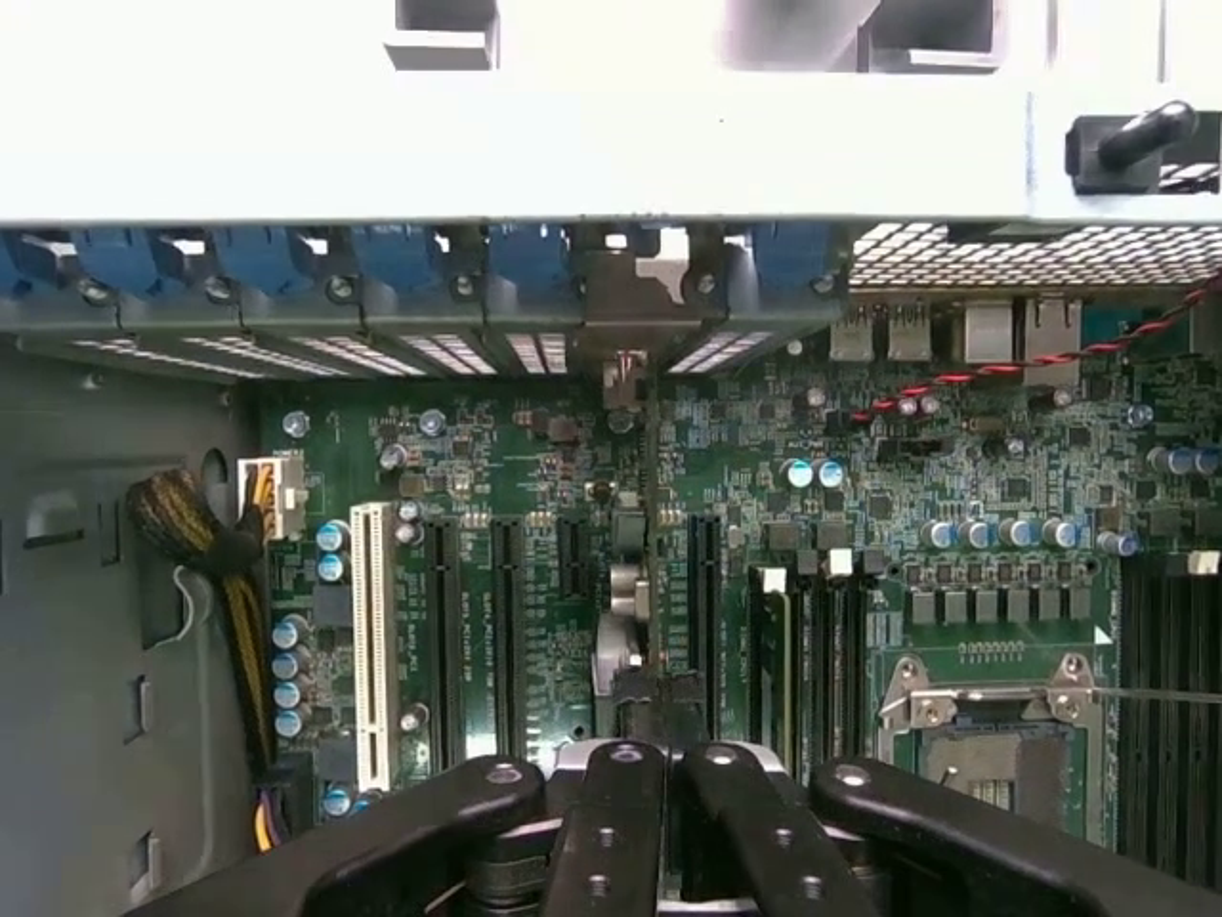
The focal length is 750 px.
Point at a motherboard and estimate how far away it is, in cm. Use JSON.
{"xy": [888, 581], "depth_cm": 24.1}
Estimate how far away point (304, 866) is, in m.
0.080
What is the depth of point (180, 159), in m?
0.083
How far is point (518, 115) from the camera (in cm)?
8.5
